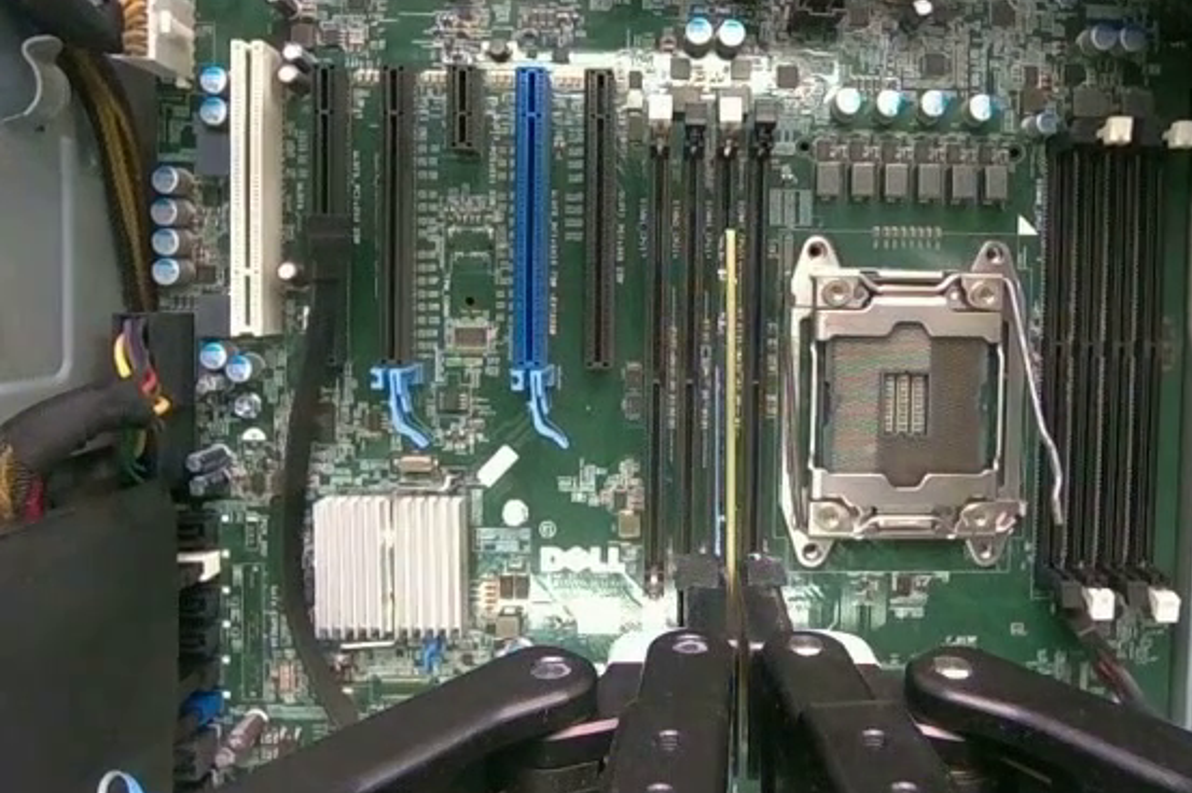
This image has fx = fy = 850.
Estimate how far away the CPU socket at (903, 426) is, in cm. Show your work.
Real size ≈ 8.4 cm
Opposite edges: (902, 539), (906, 269)
Size in the image = √((906 − 902)² + (539 − 269)²) = 270 px
Depth = focal length × real size ÷ size in the image = 850 × 8.4 ÷ 270 = 26.4 cm
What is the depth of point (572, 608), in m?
0.267
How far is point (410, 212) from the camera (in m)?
0.260
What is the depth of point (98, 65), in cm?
23.0
